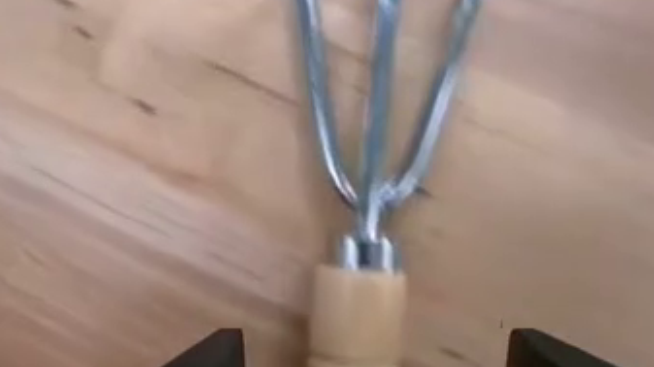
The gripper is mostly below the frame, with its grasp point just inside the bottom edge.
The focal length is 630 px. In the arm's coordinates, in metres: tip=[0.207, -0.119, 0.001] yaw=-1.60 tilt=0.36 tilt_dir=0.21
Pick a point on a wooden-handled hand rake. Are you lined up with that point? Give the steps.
Wooden-handled hand rake: pixel (361, 282)
Spot straight below the gripper: (388, 342)
Offset right in the image ≈ -0.005 m
Offset up in the image ≈ 0.012 m
Image right, in the arm's axes = (cos(yaw), sin(yaw)) = (cos(-1.60), sin(-1.60)) = (-0.029, -1.000)
Image up, in the arm's axes = (-sin(yaw), cos(yaw)) = (1.000, -0.029)
Move = offset right × image right + offset up × image up = -0.005 × (-0.029, -1.000) + 0.012 × (1.000, -0.029) = (0.012, 0.005) m
New position = tip + move = (0.207, -0.119) + (0.012, 0.005) = (0.219, -0.114) m
Length of the move = √(0.012² + 0.005²) = 0.013 m
Lined up (within 0.02 m)? 0.013 < 0.02, so yes
